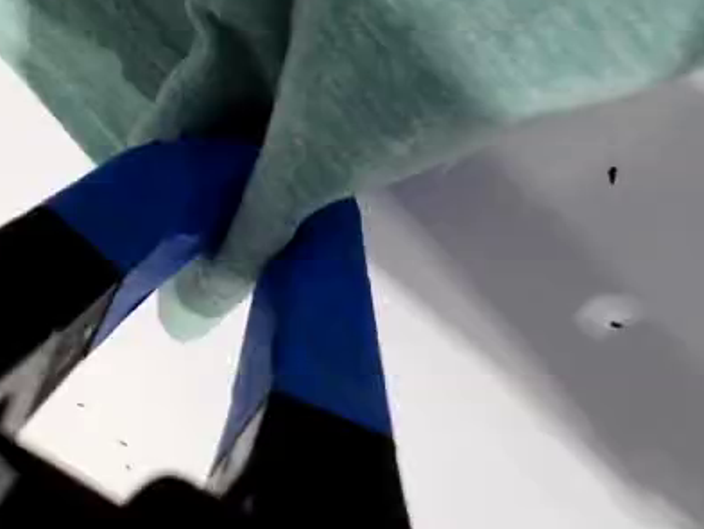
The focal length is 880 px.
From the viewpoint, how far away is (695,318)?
0.447ft

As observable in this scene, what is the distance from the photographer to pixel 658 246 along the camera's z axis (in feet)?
0.431

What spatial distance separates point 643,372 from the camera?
0.148 m

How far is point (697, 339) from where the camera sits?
0.455ft

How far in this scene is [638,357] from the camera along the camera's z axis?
0.146m

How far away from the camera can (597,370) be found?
0.152 metres

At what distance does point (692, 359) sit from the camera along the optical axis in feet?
0.466

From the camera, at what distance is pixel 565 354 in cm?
15.2

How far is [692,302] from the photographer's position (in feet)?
0.442
